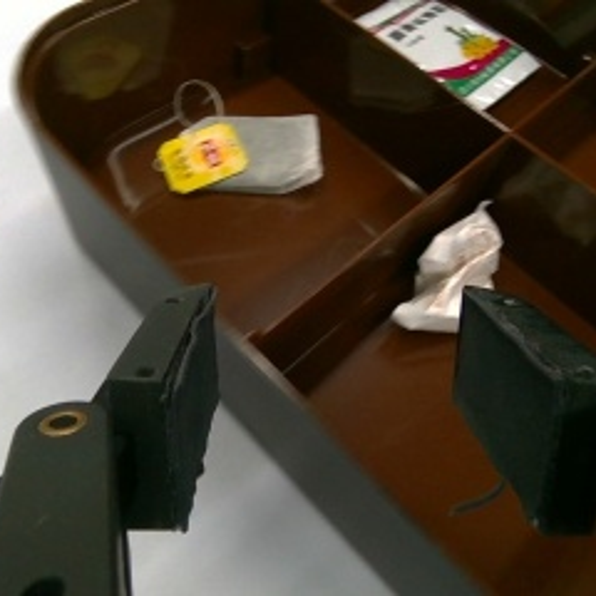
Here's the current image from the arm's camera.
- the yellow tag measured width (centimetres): 3
